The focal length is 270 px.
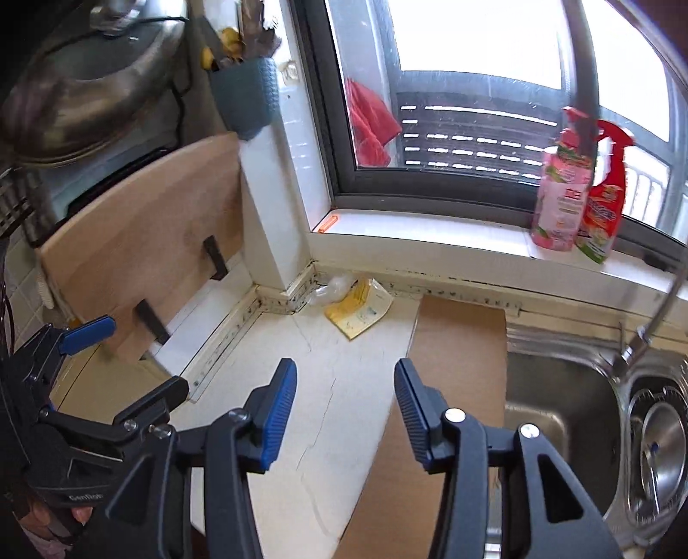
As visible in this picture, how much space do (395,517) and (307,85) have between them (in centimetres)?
71.5

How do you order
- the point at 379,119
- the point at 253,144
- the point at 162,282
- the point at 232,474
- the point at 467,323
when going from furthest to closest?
the point at 379,119, the point at 467,323, the point at 253,144, the point at 162,282, the point at 232,474

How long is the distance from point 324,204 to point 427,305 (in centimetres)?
31.0

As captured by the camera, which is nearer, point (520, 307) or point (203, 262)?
point (203, 262)

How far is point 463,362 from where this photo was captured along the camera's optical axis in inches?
14.57

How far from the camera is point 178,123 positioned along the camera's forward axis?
276 mm

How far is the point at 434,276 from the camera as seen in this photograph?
0.480 m

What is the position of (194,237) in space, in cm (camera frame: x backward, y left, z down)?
(-32.2, 21.3, -8.2)

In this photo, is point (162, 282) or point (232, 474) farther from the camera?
point (162, 282)

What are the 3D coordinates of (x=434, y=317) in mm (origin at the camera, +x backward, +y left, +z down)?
(-444, -156, 38)

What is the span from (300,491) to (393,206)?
541mm

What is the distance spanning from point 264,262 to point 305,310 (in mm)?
123

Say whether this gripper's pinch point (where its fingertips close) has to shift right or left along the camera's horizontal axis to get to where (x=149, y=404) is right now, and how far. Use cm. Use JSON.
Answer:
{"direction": "left", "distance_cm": 9.8}

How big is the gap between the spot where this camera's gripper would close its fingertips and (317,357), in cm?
31.4

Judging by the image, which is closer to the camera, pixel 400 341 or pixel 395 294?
pixel 400 341

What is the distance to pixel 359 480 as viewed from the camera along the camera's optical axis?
275mm

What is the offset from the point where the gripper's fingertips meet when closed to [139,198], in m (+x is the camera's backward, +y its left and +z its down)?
(-0.075, 0.221, -0.140)

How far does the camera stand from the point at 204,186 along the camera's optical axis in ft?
0.968

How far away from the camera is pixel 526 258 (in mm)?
378

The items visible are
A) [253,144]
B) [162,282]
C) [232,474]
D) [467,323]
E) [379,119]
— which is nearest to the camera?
[232,474]

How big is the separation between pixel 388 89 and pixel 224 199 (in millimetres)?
393

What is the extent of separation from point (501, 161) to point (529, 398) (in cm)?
50.4

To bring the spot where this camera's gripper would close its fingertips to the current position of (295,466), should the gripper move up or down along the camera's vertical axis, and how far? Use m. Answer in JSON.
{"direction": "down", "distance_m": 0.195}

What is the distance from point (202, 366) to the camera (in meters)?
0.420

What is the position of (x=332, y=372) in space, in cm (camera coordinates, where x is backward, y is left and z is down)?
(-40.7, 2.0, 12.2)

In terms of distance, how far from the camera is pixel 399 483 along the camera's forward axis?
257mm

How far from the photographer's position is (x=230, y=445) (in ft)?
0.204
